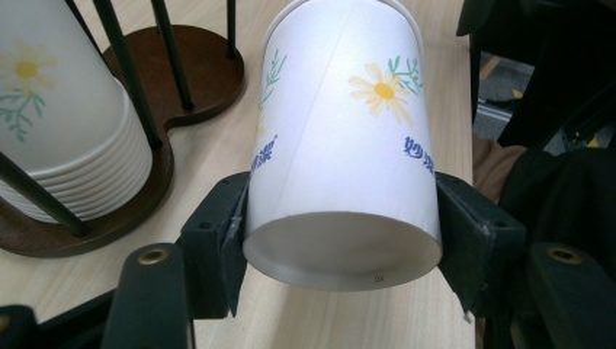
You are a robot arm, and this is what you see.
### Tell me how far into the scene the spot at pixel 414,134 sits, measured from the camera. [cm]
Roughly 7.5 cm

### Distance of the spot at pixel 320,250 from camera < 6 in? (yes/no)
Yes

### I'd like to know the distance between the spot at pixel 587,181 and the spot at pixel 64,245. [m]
Roughly 0.395 m

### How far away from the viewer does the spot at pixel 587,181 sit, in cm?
Roughly 28.0 cm

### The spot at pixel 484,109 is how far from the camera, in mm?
Roughly 1268 mm

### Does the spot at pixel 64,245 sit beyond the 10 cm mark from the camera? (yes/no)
Yes

